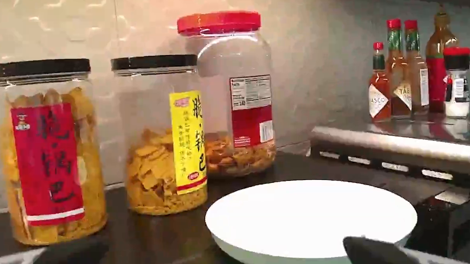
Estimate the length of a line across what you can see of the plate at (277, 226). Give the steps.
Real size ≈ 16.5 cm
Edge pixels: (208, 227), (413, 227)
Apparent size = 413 - 208 = 205 px
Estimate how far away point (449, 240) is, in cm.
37.6
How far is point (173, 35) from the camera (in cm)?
61.0
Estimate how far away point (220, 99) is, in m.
0.511
